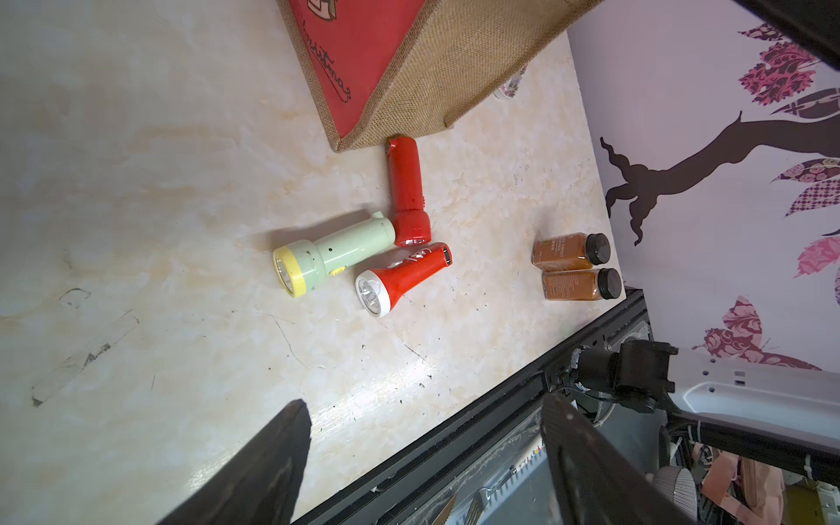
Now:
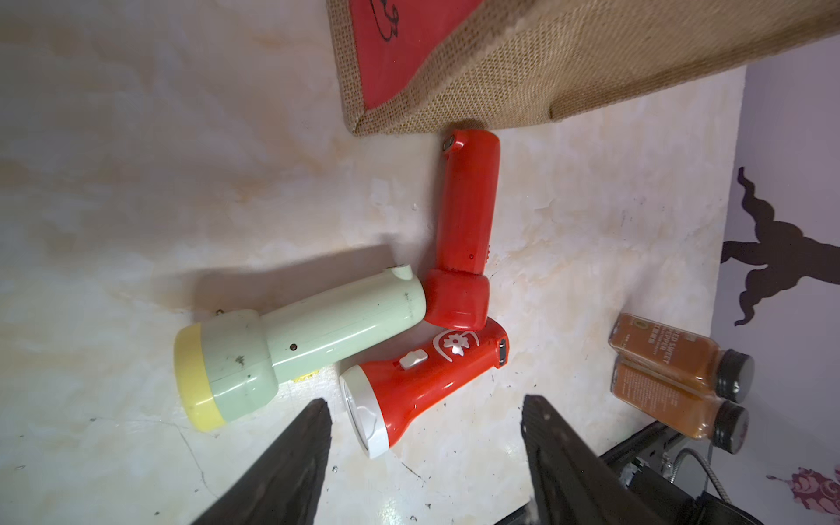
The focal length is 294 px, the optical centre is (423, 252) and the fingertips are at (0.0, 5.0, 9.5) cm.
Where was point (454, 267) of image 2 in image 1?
[405, 208]
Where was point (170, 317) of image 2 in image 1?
[261, 255]
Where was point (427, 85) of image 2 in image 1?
[367, 115]
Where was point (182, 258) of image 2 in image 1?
[263, 224]
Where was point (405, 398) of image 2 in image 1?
[394, 278]
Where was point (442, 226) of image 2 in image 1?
[395, 194]
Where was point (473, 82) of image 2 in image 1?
[392, 113]
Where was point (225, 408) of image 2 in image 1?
[307, 282]
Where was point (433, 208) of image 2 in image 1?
[388, 186]
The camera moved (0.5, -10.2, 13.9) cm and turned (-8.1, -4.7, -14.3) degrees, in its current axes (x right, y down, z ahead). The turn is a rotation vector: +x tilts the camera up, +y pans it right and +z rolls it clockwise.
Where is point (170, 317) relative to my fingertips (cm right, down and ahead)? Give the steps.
Match in image 1: (261, 255)
Lens distortion: small
With the camera's turn undone = (261, 255) rotated by (8.1, 4.7, 14.3) degrees = (298, 178)
Shift in y = 178 − 317 = -139 px
Pixels from centre = 178 − 252 = -74 px
Depth = (focal length × move down − pixels from centre × move ahead) ÷ shift = (294 × (-10.2) − (-74) × 13.9) ÷ (-139) = (-2998.8 − (-1028.6)) ÷ (-139) = -1970.2 ÷ (-139) = 14.2 cm
Right of the camera ≈ -12.3 cm
Down from the camera ≈ 3.0 cm
Offset = (right, down, depth) − fingertips = (-12.3, 3.0, 14.2) − (0.0, 5.0, 9.5) = (-12.3, -2.0, 4.7) cm
Would the fingertips close on that exact spot? no
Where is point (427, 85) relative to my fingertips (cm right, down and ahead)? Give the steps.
Match in image 1: (367, 115)
Lens distortion: small, but non-square pixels can throw off triangulation
Depth by eye ≈ 12.1 cm
Right of the camera ≈ 0.2 cm
Down from the camera ≈ -6.5 cm
Offset = (right, down, depth) − fingertips = (0.2, -6.5, 12.1) − (0.0, 5.0, 9.5) = (0.2, -11.5, 2.6) cm
Would the fingertips close on that exact spot? no
